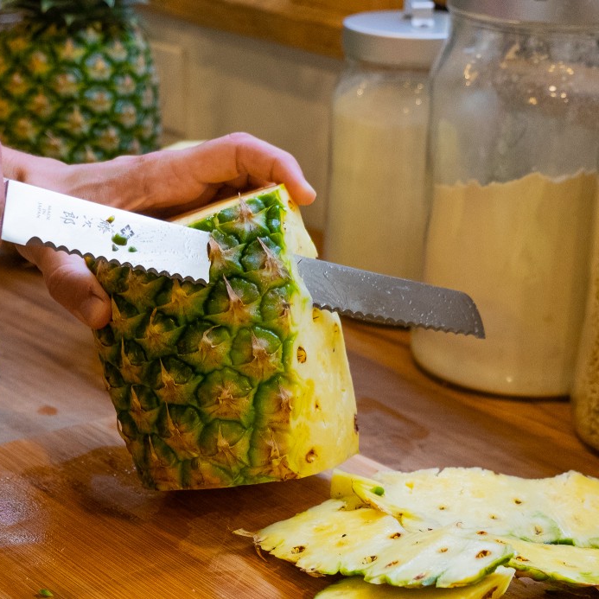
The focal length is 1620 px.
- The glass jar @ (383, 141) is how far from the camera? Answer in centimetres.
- 118.6 cm
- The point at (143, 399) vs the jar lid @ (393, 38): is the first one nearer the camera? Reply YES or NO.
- YES
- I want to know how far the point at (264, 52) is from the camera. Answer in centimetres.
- 142.5 cm
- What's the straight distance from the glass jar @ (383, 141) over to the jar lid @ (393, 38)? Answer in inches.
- 3.2 in
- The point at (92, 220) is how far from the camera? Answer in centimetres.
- 88.2 cm
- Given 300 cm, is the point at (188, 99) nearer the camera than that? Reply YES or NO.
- YES
